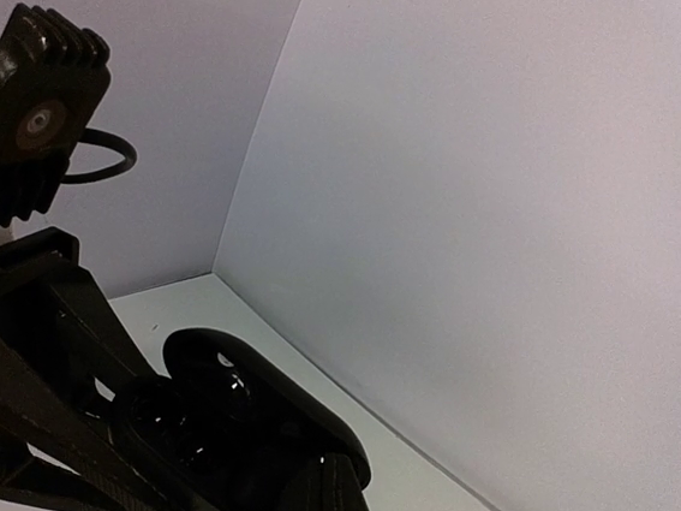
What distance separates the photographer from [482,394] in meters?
0.554

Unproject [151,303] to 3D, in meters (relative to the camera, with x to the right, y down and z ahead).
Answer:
(-0.323, 0.082, 0.655)

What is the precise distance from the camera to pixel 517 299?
0.508m

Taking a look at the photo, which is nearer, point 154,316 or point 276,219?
point 154,316

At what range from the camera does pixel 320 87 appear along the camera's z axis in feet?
2.016

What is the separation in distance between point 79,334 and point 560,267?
0.508 metres

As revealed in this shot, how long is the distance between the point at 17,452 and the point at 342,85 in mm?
605

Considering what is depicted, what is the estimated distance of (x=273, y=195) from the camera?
0.704 m

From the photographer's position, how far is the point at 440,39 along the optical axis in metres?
0.499

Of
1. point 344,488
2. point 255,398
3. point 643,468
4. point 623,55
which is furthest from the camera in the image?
point 643,468

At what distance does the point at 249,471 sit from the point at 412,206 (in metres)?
0.510

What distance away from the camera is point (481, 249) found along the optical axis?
1.723 feet

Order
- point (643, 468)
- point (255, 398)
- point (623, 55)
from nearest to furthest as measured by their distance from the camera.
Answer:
point (255, 398), point (623, 55), point (643, 468)

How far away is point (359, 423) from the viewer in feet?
2.003

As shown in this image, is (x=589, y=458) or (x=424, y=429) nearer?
(x=589, y=458)

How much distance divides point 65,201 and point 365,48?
48.2 cm

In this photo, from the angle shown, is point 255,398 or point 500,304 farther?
point 500,304

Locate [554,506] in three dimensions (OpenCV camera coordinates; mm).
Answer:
(341, 388, 506)

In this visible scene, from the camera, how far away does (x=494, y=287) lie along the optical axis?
0.523 meters

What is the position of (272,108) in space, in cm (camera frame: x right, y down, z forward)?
(-11.5, -25.2, 67.4)

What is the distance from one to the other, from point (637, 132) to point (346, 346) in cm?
53.3

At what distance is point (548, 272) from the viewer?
0.480 metres

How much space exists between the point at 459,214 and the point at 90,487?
513mm
